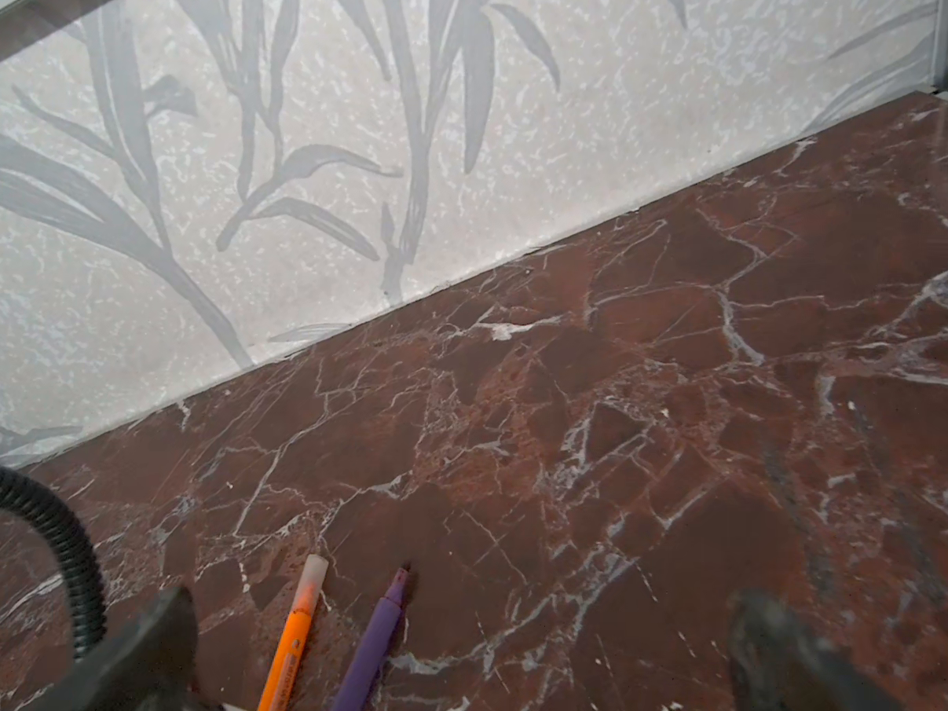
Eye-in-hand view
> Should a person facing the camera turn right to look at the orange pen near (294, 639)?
yes
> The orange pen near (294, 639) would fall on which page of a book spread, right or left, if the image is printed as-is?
left
